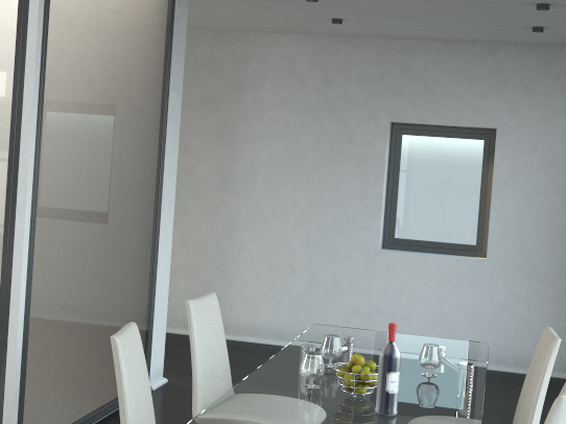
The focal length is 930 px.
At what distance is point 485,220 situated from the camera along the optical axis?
784cm

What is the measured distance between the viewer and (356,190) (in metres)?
7.88

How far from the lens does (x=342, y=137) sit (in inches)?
311

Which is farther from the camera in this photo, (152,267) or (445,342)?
(152,267)

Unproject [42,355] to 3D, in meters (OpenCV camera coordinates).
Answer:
(-1.23, 0.73, 4.79)

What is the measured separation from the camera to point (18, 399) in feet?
15.0

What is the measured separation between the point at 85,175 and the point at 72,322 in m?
0.80

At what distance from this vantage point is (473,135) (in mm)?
7830

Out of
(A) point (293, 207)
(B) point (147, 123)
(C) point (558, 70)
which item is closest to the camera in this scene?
(B) point (147, 123)

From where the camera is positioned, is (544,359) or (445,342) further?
(445,342)

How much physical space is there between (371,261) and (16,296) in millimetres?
3934

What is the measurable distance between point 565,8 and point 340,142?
2.56m

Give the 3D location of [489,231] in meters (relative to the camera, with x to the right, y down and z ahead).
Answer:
(1.71, 0.16, 7.63)

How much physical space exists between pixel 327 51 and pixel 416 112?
927 millimetres

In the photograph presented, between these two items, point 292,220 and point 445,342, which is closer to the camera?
point 445,342

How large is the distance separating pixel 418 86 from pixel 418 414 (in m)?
4.77

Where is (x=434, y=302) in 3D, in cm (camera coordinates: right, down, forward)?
(128, 76, 776)

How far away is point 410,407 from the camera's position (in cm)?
343

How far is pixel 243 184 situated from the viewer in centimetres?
811

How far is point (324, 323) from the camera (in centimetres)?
800

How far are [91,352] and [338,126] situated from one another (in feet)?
11.0

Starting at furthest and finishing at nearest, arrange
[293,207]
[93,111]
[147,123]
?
[293,207] > [147,123] > [93,111]

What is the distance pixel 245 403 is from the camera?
3344 millimetres
